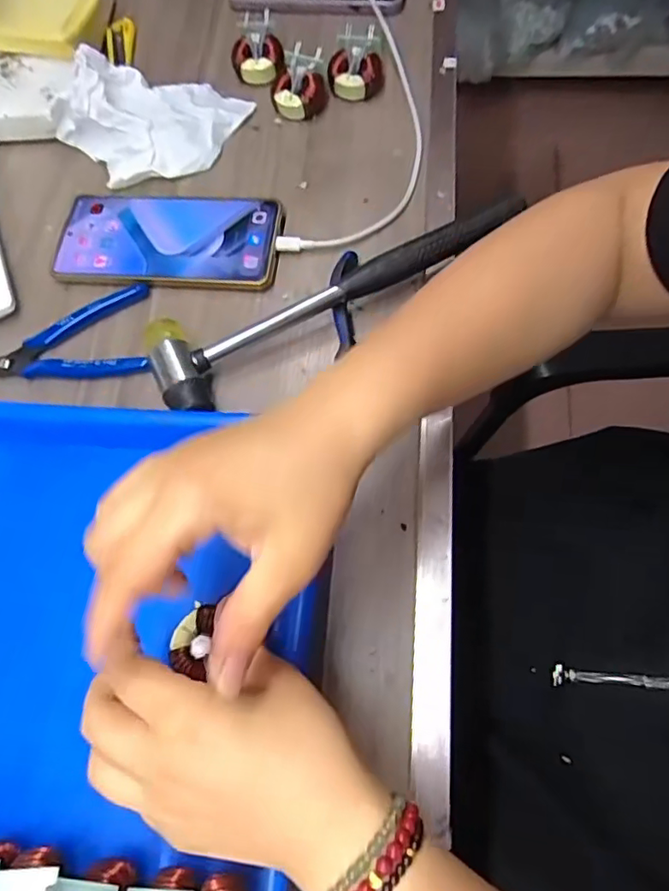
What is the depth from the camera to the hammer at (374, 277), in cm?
38.4
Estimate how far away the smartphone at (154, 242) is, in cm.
42.4
